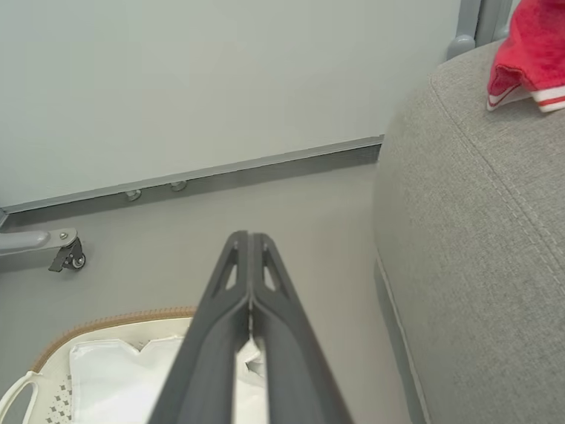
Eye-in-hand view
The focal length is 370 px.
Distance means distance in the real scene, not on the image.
Please compute the straight-line distance between point (113,7) and point (278,115). -> 31.5 centimeters
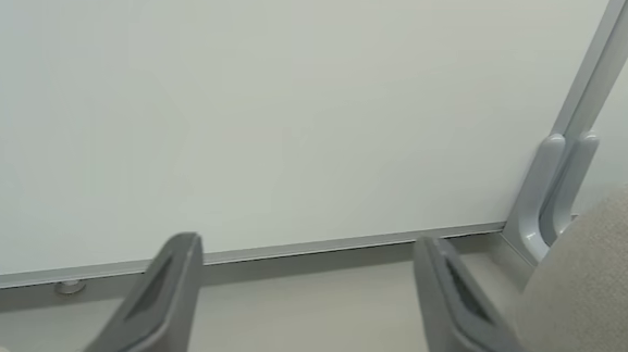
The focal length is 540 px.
Please compute the straight-line distance between point (517,225) and point (611,148). -> 18.9 centimeters
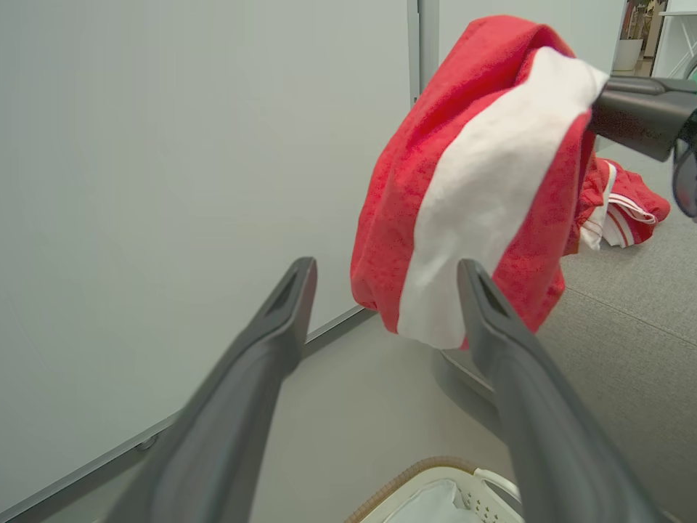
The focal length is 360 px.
Please compute the straight-line distance between point (487,36) and point (350,175). -> 54.0 centimeters
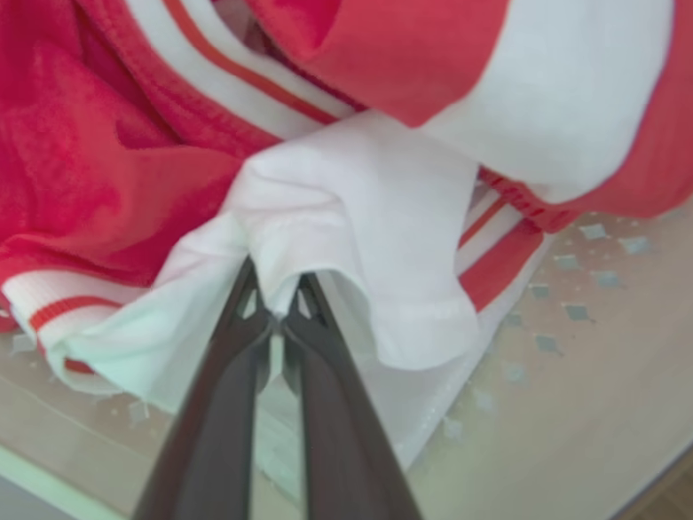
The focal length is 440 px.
Please compute the straight-line distance between point (618,22) and point (624,433). -> 8.8 centimeters
